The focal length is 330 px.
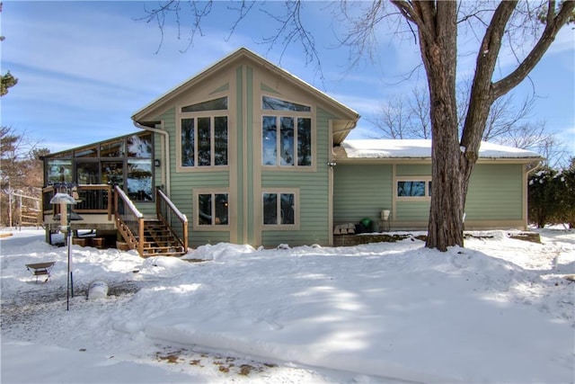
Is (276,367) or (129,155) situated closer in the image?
(276,367)

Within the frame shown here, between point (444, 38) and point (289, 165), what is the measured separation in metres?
5.68

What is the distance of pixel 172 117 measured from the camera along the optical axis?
1086cm

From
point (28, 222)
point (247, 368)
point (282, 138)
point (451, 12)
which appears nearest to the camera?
point (247, 368)

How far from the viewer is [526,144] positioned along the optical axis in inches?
1032

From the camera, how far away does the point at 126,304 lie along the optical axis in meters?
4.71

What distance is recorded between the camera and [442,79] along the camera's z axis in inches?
256

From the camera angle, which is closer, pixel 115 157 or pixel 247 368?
pixel 247 368

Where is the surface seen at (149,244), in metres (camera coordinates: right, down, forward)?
(-3.85, 1.46, 9.28)

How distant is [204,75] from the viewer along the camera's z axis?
10469 mm

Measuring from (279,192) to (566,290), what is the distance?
7621mm

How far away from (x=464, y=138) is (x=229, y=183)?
6.72m

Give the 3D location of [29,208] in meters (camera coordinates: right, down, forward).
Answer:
(-20.25, 1.27, 26.03)

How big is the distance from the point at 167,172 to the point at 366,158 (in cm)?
674

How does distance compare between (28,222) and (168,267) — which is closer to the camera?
(168,267)

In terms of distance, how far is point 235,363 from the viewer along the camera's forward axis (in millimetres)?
3018

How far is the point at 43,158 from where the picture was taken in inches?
436

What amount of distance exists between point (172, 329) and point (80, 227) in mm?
8099

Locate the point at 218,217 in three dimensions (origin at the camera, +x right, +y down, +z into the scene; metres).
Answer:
(-2.21, 0.81, 10.70)

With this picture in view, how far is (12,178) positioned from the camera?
25422 mm

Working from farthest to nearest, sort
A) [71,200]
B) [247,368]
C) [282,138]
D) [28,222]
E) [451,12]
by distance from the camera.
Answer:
[28,222] > [282,138] > [451,12] > [71,200] > [247,368]

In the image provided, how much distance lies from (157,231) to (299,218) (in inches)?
173

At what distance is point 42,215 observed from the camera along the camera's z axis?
36.6 feet
